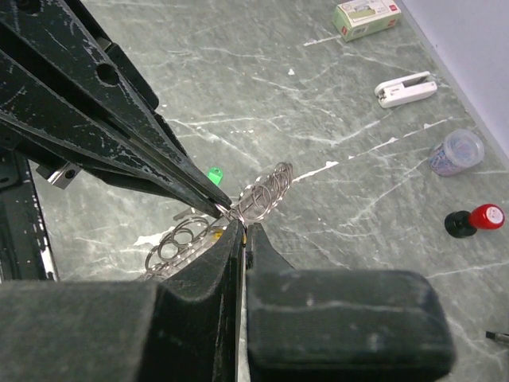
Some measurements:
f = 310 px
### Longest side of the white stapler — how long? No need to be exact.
Roughly 100 mm

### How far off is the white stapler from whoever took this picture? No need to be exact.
Roughly 522 mm

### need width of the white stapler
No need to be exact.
Roughly 44 mm

